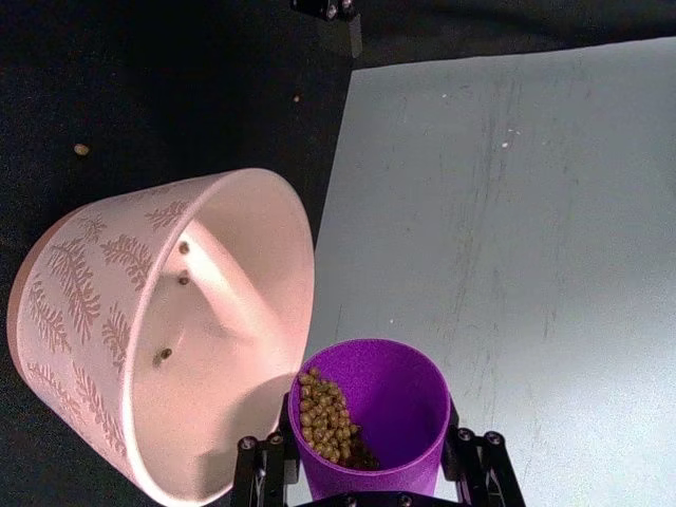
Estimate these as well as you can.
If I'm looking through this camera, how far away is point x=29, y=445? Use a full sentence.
From where the picture was taken, point x=29, y=445 is about 17.4 cm away.
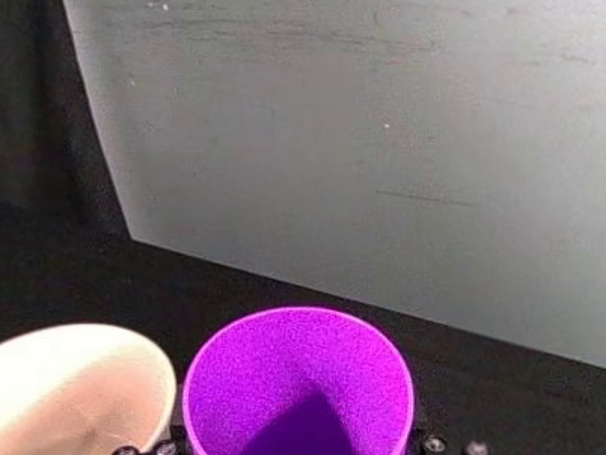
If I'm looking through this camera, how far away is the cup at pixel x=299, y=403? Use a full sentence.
From where the picture was taken, the cup at pixel x=299, y=403 is about 16.6 cm away.
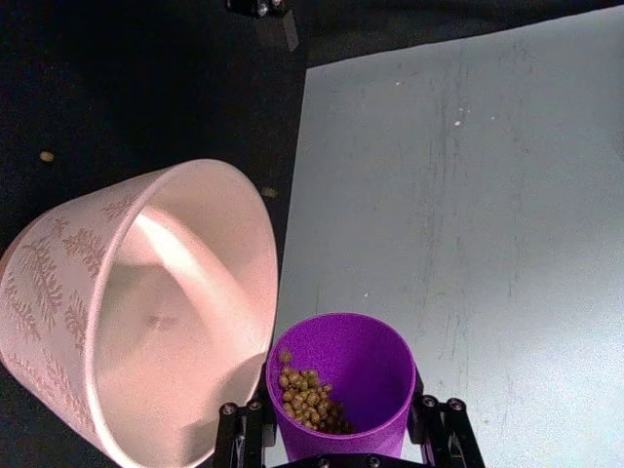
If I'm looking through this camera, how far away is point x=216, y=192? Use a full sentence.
From where the picture was taken, point x=216, y=192 is about 19.2 cm away.
